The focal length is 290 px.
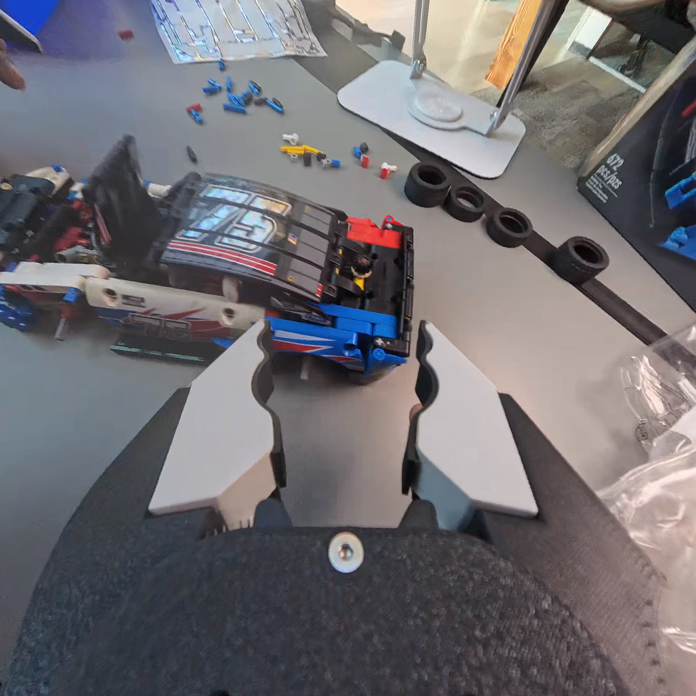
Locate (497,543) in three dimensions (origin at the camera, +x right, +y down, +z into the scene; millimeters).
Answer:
(28, 36, 54)

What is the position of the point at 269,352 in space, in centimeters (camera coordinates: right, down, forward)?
(-3.3, 0.2, 12.1)

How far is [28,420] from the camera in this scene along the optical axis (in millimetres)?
168

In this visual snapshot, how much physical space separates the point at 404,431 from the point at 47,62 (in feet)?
1.694

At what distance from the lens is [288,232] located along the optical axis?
6.70 inches

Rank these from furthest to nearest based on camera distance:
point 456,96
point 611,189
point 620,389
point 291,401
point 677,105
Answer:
point 456,96, point 611,189, point 677,105, point 620,389, point 291,401

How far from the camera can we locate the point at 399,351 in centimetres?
17.0

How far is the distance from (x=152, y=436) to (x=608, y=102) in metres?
3.496

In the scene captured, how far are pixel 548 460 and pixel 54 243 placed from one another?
28.0cm

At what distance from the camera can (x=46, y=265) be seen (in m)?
0.169

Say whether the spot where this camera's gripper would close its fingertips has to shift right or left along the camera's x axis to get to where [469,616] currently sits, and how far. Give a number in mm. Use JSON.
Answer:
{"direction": "right", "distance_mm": 18}

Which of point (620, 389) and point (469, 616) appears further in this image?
point (620, 389)

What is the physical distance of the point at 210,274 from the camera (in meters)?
0.162

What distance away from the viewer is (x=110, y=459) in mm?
166

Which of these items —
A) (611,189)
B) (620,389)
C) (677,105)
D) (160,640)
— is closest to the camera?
(160,640)

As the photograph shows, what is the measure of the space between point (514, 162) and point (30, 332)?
500 mm

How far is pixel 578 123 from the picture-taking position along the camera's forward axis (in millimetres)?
1982

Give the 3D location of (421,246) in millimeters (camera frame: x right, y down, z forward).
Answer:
(69, -96, 276)

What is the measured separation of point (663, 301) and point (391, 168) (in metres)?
0.308

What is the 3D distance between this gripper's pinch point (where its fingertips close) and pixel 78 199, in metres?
0.209

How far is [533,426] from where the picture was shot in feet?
0.257

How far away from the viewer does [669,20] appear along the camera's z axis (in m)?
0.932

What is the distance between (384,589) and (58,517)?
0.195m

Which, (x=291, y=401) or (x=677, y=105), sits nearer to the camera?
(x=291, y=401)

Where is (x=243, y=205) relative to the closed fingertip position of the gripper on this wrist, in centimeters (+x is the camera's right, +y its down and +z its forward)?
(-6.1, -6.8, 1.7)

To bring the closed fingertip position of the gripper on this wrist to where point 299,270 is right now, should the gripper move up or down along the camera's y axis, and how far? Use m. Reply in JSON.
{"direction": "up", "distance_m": 0.029}

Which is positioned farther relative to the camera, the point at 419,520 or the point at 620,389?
the point at 620,389
